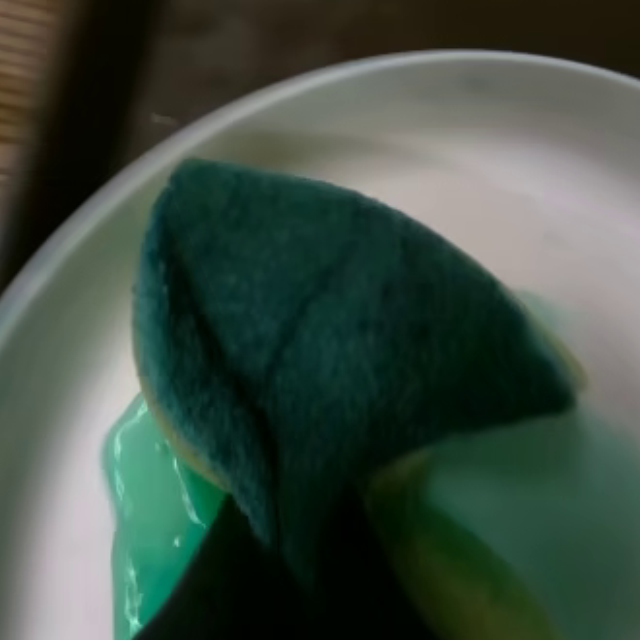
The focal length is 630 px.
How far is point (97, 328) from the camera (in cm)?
10.8
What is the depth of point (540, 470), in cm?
11.9
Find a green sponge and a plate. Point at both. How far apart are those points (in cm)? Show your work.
Green sponge: pixel (340, 346), depth ~ 9.4 cm
Plate: pixel (637, 214), depth ~ 12.3 cm
Gap in the image plane ~ 6.5 cm
Depth gap = 12.3 - 9.4 = 2.9 cm
Straight-line distance = sqrt(gap in the image plane**2 + depth gap**2) = sqrt(6.5**2 + 2.9**2) = 7.1 cm
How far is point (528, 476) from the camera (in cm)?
11.8
